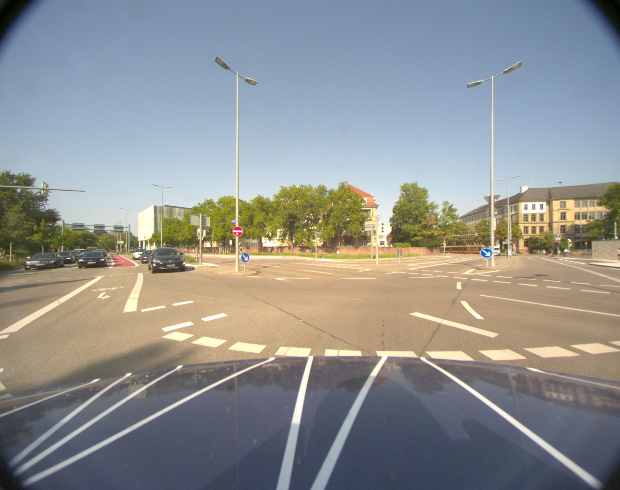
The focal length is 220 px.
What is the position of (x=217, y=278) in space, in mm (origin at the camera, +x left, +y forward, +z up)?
(5223, 12160, -1709)

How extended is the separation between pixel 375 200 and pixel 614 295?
222 feet

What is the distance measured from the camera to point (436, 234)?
59.6 m

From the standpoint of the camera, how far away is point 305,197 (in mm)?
54727

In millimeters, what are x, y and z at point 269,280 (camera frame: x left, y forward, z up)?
(2085, 10915, -1650)

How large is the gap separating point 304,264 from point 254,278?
8.78 m

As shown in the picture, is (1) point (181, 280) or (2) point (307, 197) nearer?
(1) point (181, 280)

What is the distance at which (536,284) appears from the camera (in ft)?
27.9

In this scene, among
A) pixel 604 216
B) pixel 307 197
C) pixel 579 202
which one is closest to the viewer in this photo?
pixel 307 197

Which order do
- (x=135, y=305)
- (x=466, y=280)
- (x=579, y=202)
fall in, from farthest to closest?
(x=579, y=202)
(x=466, y=280)
(x=135, y=305)

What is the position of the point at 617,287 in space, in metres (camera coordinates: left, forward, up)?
(-11.00, 7.83, -1.46)

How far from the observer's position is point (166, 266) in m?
13.9

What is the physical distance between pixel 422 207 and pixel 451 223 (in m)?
8.90

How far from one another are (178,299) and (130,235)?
62.2 meters

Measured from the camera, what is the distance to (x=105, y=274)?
15.0 metres

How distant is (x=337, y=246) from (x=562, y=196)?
83902 mm

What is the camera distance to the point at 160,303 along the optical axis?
685 centimetres

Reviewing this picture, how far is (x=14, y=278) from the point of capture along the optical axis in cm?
1371

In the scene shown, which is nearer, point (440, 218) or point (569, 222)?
point (440, 218)

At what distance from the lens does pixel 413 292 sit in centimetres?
748

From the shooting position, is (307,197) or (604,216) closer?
(307,197)

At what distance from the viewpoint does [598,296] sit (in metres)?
6.60

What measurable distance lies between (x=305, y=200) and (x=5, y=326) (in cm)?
5157
